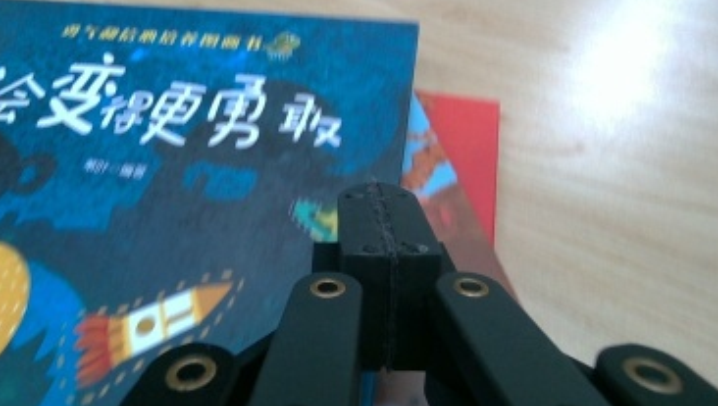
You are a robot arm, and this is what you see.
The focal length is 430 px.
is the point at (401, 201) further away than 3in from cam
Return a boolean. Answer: True
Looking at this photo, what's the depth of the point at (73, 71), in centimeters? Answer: Roughly 16.8cm
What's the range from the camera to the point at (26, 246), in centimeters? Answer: Roughly 12.6cm
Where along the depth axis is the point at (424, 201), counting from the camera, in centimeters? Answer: Roughly 14.0cm
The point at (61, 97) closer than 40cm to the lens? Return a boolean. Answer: True
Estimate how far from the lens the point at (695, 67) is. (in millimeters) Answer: Roughly 201mm
